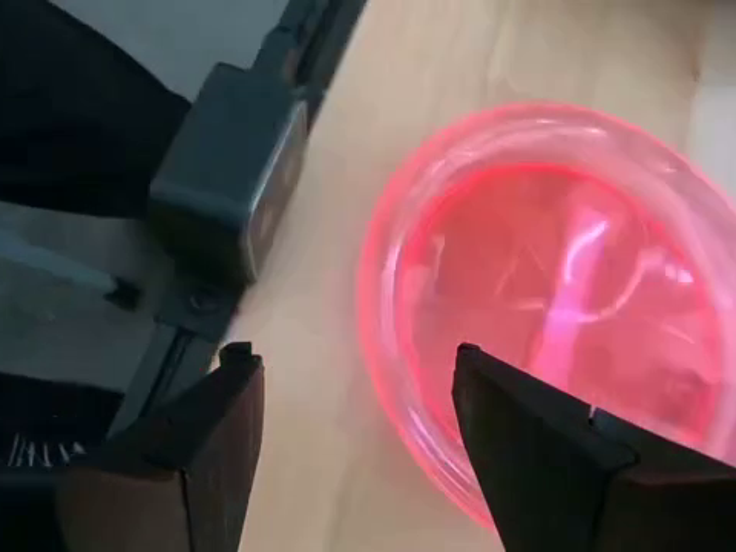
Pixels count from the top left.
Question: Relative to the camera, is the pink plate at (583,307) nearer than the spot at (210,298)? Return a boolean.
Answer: False

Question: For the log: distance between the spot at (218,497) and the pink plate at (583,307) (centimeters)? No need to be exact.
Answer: 16

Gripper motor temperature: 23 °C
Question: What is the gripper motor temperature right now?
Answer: 23 °C

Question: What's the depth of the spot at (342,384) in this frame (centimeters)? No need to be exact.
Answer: 16

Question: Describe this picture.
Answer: A gripper's black fingers reach over the edge of a shiny, see-through pink dish on a light wooden table, with dark equipment along the table's left edge.

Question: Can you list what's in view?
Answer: A see-through pink round dish, a light wooden tabletop, two black gripper fingers, a dark box-shaped device on a rail and some dark fabric.

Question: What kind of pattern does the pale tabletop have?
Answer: Light wood grain

